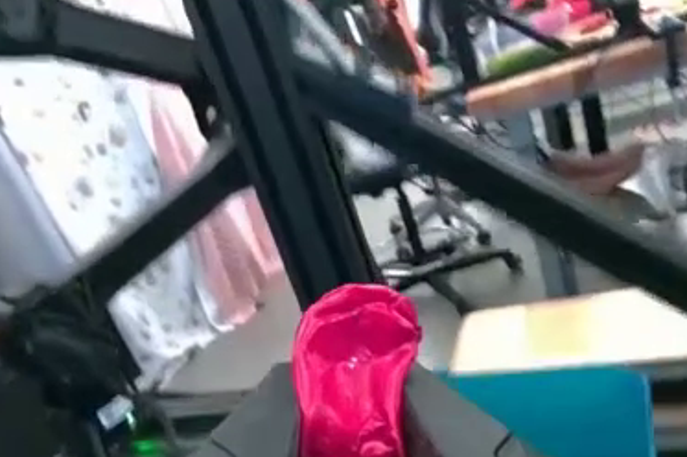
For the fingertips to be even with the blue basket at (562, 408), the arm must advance 13.6 cm.
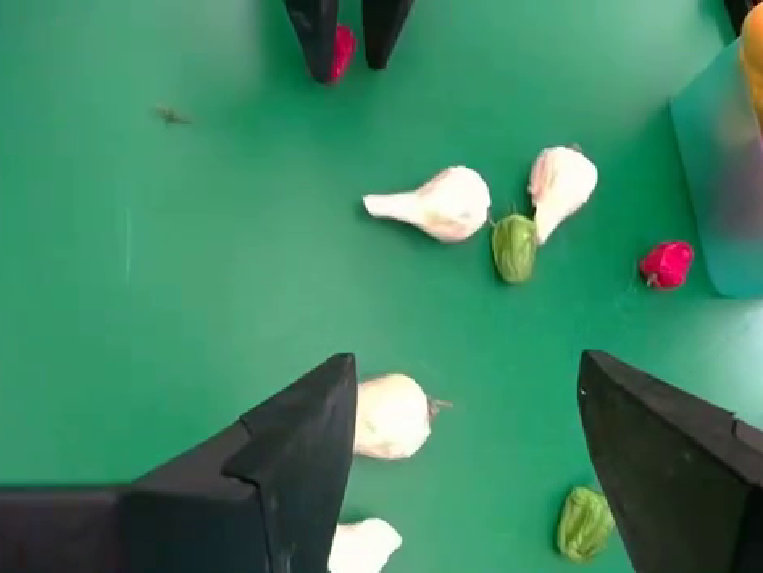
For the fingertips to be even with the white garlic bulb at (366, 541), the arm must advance 8.9 cm.
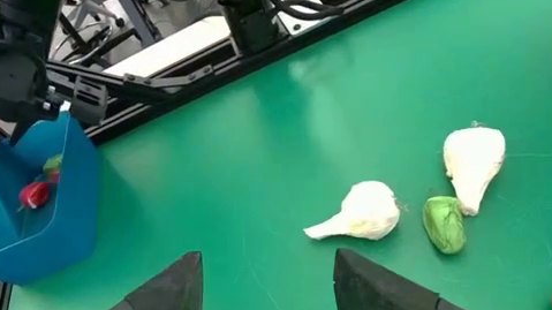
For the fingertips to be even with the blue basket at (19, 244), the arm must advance 21.3 cm.
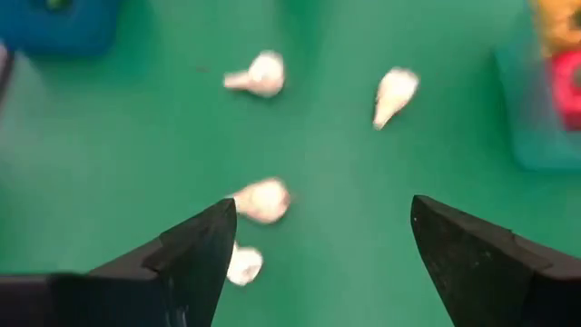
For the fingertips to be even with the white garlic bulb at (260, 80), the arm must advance 24.3 cm.
